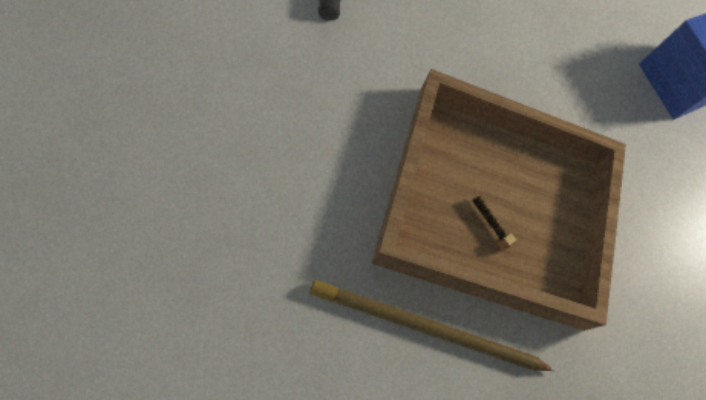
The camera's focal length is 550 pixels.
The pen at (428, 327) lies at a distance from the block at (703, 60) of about 23 centimetres.
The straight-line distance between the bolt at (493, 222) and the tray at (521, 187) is 3 centimetres.
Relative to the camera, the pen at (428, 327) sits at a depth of 26 centimetres.
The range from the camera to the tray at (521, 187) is 31 centimetres.
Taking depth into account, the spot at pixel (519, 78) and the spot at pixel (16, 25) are 27 centimetres apart.
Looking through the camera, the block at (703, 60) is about 31 centimetres away.
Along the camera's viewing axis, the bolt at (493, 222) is 29 centimetres out.
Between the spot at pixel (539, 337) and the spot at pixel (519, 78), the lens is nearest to the spot at pixel (539, 337).
